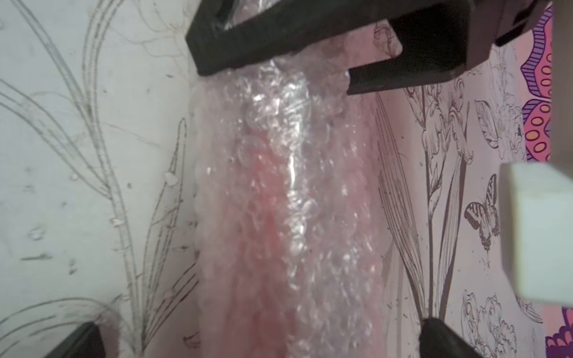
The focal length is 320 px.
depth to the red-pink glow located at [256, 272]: 10.3 centimeters
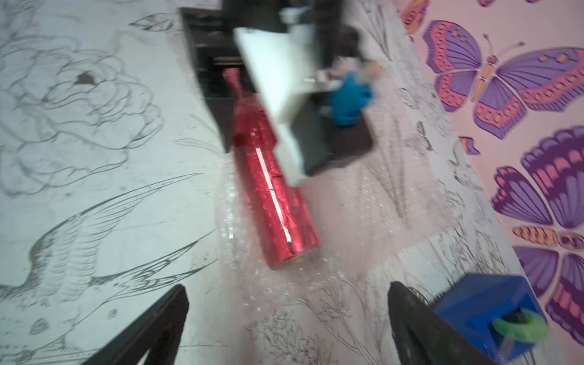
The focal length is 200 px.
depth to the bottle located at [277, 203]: 17.8 centimeters
